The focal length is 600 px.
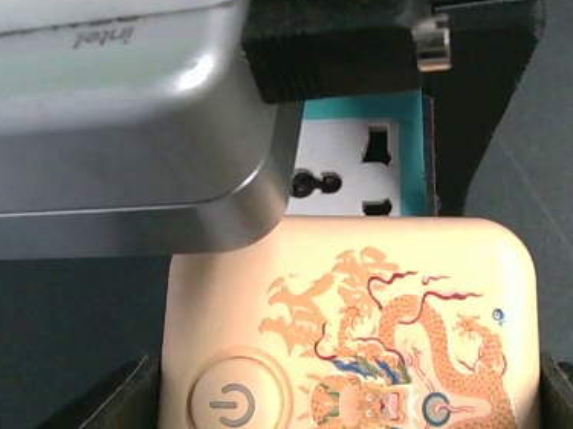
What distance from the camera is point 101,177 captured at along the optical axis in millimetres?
63

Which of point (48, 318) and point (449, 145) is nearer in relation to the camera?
point (449, 145)

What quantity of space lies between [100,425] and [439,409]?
0.154 ft

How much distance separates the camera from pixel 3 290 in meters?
0.199

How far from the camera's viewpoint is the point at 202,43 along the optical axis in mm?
57

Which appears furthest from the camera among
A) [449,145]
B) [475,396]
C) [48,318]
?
[48,318]

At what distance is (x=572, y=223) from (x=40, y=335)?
0.167m

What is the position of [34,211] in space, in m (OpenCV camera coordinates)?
(-0.028, -0.001, 0.069)

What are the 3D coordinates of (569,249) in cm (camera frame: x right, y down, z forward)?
(8.4, 1.0, 17.0)

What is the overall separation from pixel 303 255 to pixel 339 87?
37mm

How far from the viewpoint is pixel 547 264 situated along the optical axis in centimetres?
17.1

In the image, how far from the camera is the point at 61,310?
0.195 meters

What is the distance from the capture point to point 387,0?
5.5cm

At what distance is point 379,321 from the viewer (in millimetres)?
90

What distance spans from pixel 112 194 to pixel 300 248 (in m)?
0.035

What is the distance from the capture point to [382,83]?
0.059 metres

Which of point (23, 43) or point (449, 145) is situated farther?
point (449, 145)

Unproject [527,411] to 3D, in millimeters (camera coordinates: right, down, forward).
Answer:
(36, 29, 86)

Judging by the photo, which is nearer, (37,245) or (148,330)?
(37,245)

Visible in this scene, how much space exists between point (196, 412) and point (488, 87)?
71 mm

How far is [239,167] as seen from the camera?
0.207 ft

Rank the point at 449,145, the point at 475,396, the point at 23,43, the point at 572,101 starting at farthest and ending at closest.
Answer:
1. the point at 572,101
2. the point at 449,145
3. the point at 475,396
4. the point at 23,43
